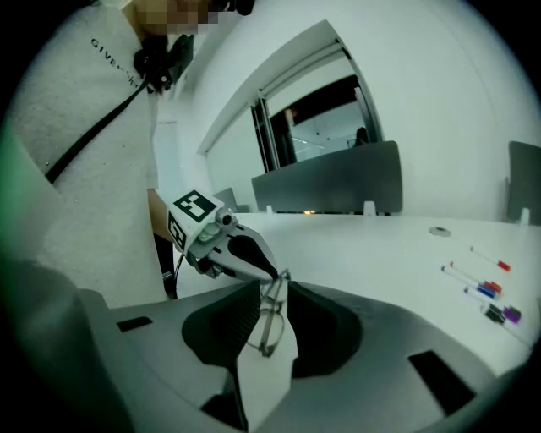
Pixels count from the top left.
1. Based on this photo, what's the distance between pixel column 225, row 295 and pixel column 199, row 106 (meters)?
approx 2.308 meters
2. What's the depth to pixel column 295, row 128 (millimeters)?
Somewhere near 1108 millimeters.
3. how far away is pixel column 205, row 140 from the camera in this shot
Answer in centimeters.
Close to 152.6 centimeters.
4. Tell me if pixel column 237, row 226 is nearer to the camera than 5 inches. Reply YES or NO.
NO
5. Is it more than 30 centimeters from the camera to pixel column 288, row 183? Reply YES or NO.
YES
